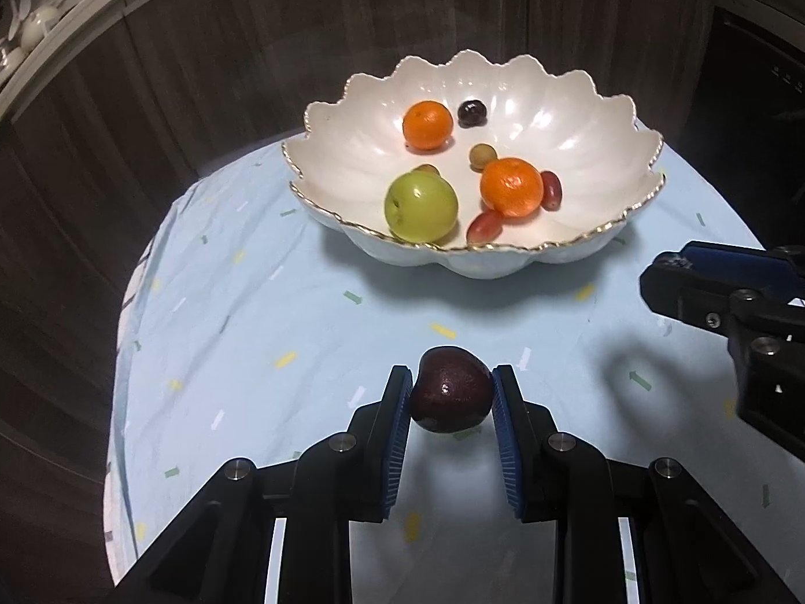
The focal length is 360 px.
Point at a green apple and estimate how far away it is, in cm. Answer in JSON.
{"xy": [421, 204], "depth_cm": 21.1}
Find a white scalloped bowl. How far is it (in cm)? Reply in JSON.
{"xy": [556, 123], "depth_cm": 30.9}
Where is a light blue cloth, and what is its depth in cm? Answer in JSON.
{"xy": [263, 324], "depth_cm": 21.5}
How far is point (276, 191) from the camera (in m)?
0.302
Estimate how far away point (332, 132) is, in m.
0.278
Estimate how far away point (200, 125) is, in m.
0.410
